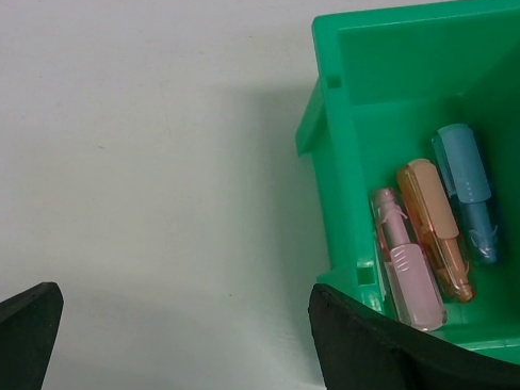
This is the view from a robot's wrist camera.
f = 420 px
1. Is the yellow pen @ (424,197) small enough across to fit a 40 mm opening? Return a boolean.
True
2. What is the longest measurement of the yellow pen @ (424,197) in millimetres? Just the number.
84
